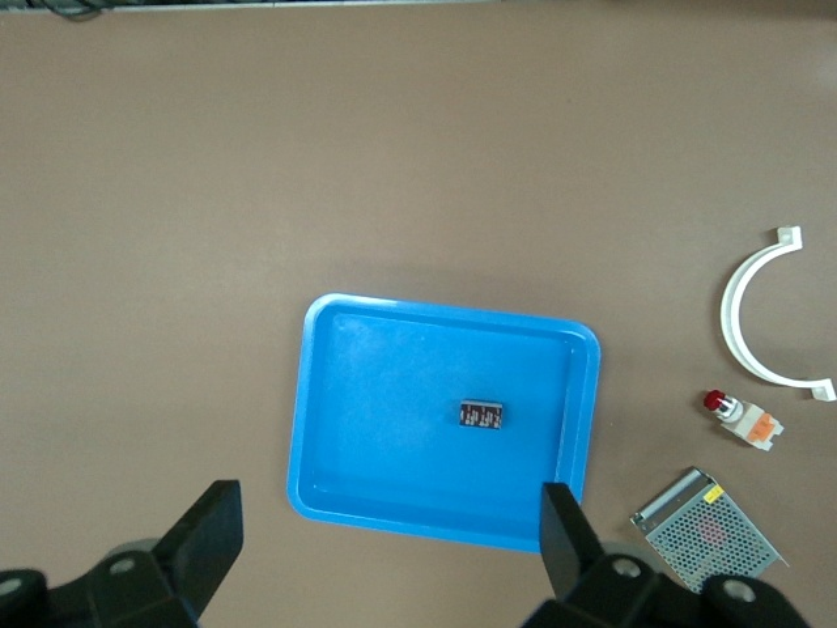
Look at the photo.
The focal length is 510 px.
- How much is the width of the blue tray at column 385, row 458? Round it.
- Close to 33 cm.
